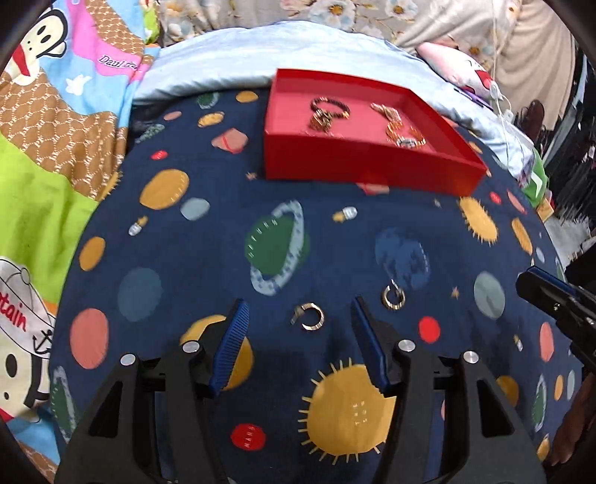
Which lies at a shorter distance from the camera: the red tray at (368, 164) or the surface at (170, 272)? Answer in a sentence.
Out of the red tray at (368, 164) and the surface at (170, 272), closest to the camera is the surface at (170, 272).
Which lies at a shorter distance from the camera: the surface at (259, 267) or the surface at (153, 159)? Answer in a sentence.
Out of the surface at (259, 267) and the surface at (153, 159), closest to the camera is the surface at (259, 267).
Which lies at a shorter distance from the camera: the surface at (301, 84) or the surface at (323, 391)? Answer in a sentence.
Out of the surface at (301, 84) and the surface at (323, 391), closest to the camera is the surface at (323, 391).
What's the as-the-crow-flies distance from the surface at (326, 248) to the red tray at (368, 164)? Answer in a sentence.
Taking depth into account, the surface at (326, 248) and the red tray at (368, 164) are 8.5 cm apart.
What's the distance to the surface at (110, 262) from the camera position? Answer in a sentence.
From the lens, the surface at (110, 262) is about 14.2 cm away.
Find the distance between the surface at (326, 248) and the camera. Answer in a sentence.
The depth of the surface at (326, 248) is 16.9 cm.
Estimate the distance that separates the surface at (259, 267) and the surface at (153, 159). Answer in a sentence.
The estimated distance from the surface at (153, 159) to the surface at (259, 267) is 19.3 cm.
